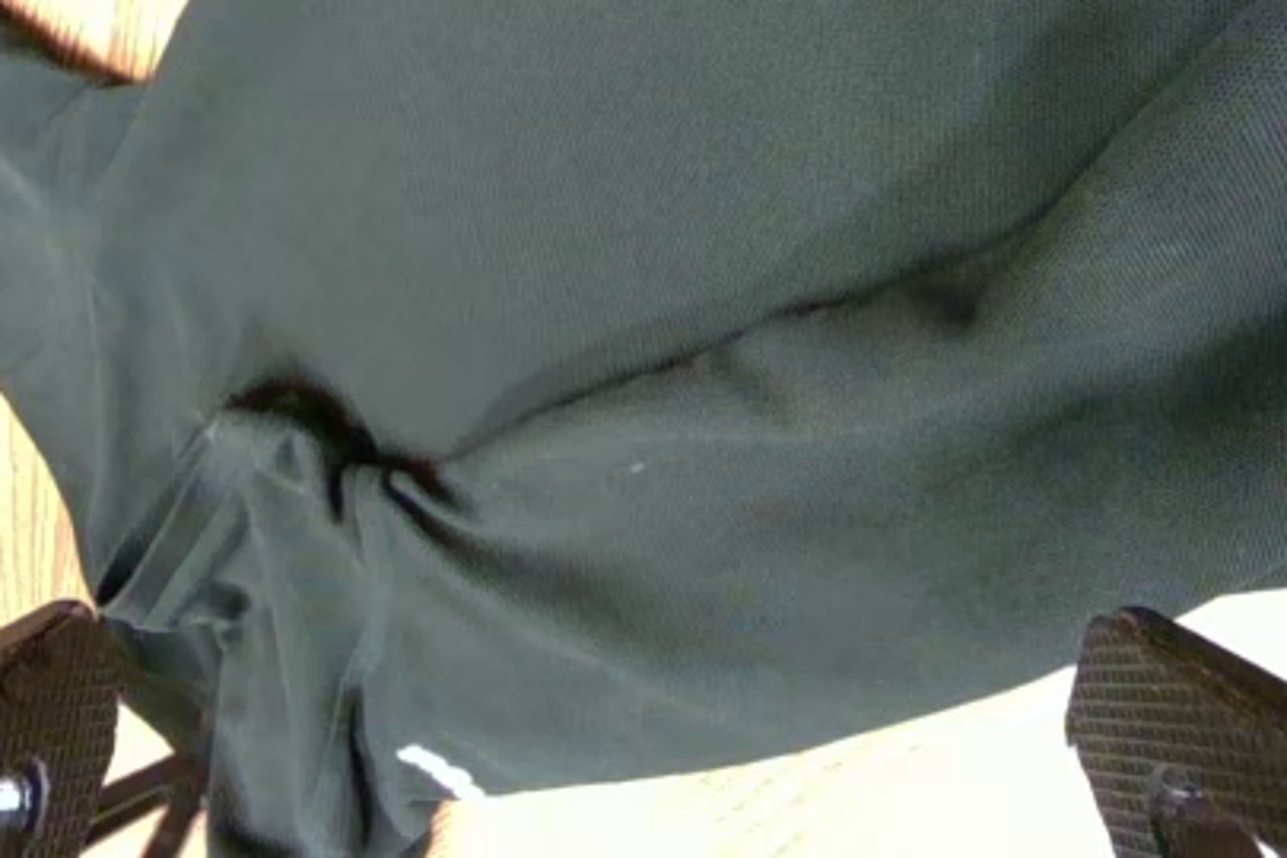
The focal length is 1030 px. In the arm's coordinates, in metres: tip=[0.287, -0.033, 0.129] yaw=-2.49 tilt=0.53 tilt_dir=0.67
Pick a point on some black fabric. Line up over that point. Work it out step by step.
Black fabric: pixel (846, 179)
Where the gripper would land: (952, 201)
Error right in the image ≈ -0.021 m
Error up in the image ≈ 0.000 m
Image right, in the arm's axes = (cos(yaw), sin(yaw)) = (cos(-2.49), sin(-2.49)) = (-0.795, -0.606)
Image up, in the arm's axes = (-sin(yaw), cos(yaw)) = (0.606, -0.795)
Move = error right × image right + error up × image up = -0.021 × (-0.795, -0.606) + 0.000 × (0.606, -0.795) = (0.017, 0.013) m
Target = tip + move = (0.287, -0.033) + (0.017, 0.013) = (0.304, -0.020) m
Distance to move = √(0.017² + 0.013²) = 0.021 m
Lined up before the move (within 0.02 m)? 0.021 ≥ 0.02, so no
